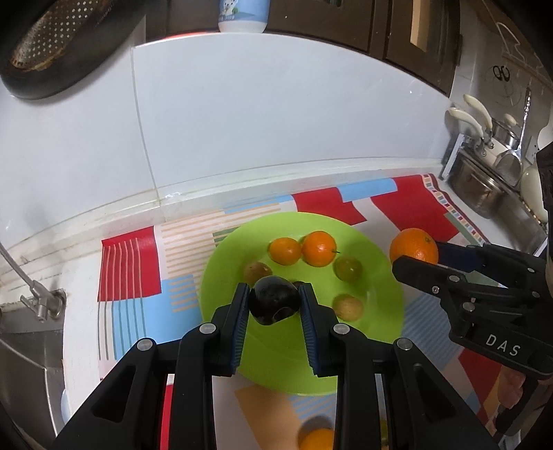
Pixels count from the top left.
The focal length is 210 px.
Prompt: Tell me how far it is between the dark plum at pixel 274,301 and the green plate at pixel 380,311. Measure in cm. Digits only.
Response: 15.1

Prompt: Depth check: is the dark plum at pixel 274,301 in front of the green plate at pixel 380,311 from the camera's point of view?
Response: Yes.

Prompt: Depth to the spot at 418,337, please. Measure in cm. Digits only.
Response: 18.0

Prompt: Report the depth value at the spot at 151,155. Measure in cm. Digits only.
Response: 20.8

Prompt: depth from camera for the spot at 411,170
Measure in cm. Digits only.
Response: 40.5

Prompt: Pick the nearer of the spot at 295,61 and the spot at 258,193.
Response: spot at 295,61

